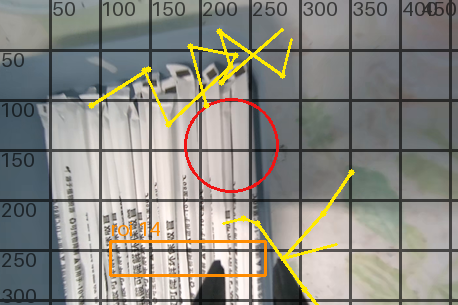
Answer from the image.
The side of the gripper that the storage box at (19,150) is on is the left.
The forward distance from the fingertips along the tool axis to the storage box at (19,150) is three inches.
